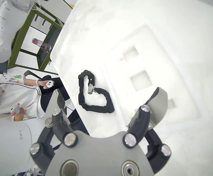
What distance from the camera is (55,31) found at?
1.035 m

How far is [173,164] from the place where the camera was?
0.619ft

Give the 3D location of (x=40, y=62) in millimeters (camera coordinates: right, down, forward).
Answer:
(-907, -330, 1141)

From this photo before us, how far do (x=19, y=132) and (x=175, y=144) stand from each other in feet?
1.795

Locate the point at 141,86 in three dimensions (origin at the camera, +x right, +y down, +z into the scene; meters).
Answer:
(0.110, 0.005, 0.225)

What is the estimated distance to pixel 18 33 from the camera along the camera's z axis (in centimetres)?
70.6

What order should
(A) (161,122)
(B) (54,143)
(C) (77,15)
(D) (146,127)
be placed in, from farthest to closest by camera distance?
(C) (77,15), (B) (54,143), (A) (161,122), (D) (146,127)

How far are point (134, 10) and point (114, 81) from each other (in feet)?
0.931

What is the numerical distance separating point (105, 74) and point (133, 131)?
0.283 metres

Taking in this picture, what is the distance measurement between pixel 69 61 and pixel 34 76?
81.7 cm

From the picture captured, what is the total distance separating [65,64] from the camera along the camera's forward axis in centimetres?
50.6

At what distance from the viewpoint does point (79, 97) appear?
0.380 metres

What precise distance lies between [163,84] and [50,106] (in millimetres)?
244

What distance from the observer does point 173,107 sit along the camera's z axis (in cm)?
18.2

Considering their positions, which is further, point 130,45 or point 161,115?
point 130,45

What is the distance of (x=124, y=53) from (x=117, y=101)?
6.80 inches

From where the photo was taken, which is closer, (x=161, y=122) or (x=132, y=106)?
(x=161, y=122)

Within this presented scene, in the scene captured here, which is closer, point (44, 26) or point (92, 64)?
point (92, 64)

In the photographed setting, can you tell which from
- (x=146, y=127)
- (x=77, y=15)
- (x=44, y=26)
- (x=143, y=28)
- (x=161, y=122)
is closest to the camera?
(x=146, y=127)

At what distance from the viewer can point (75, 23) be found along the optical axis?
18.98 inches

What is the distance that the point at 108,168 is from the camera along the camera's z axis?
4.4 cm

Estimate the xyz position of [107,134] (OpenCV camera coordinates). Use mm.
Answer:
(19, 194, 309)

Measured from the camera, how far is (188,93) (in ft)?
0.551
